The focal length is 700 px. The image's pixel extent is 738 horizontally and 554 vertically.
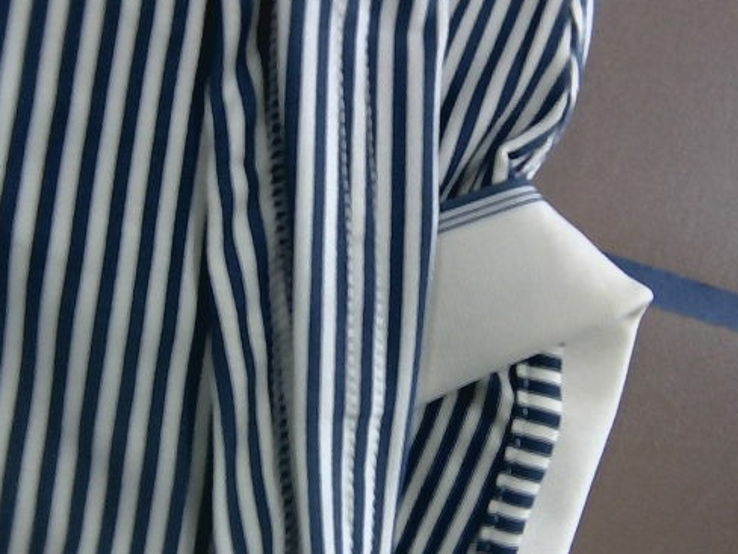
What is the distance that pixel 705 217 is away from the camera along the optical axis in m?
0.192

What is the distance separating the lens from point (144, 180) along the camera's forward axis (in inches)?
5.14

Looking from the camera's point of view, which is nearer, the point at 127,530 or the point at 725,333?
the point at 127,530

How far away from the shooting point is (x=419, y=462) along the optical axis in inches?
6.29

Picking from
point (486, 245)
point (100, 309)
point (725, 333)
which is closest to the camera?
point (100, 309)

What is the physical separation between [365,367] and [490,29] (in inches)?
3.03

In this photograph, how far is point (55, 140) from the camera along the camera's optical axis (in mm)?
124

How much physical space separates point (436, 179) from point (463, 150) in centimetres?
1.0

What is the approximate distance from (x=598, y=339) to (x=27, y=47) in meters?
0.134

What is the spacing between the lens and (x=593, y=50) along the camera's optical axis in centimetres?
17.4

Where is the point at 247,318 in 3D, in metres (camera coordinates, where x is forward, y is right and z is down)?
(0.135, -0.024, 0.008)

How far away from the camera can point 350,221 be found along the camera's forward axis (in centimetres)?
13.9

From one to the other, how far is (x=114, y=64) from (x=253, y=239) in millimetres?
41

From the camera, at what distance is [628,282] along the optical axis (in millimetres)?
162

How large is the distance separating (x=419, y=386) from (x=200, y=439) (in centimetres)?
4.8

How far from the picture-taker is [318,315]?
0.441ft

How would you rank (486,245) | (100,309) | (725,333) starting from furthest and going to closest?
(725,333) > (486,245) > (100,309)

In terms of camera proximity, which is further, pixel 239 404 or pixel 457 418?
pixel 457 418

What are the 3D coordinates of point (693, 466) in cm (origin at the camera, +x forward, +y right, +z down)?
(19.7, 9.0, 5.3)

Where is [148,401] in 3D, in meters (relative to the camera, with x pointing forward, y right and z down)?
(0.132, -0.042, 0.024)

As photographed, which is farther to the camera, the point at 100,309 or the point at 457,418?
the point at 457,418

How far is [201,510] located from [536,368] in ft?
0.265

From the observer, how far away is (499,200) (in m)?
0.153
